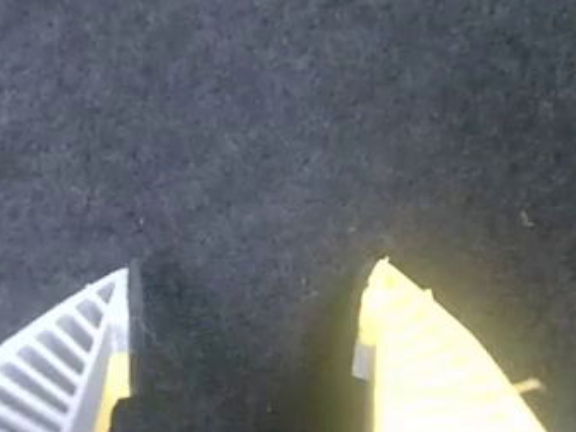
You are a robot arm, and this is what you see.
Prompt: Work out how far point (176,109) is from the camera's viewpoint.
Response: 115 mm

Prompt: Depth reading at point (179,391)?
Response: 126 mm

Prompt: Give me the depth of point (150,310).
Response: 121 mm

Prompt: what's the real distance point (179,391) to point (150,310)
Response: 15 mm

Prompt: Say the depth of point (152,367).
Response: 124 mm

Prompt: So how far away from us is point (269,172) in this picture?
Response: 121 mm

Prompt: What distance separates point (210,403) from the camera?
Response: 127 mm

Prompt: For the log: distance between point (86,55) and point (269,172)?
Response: 33 mm

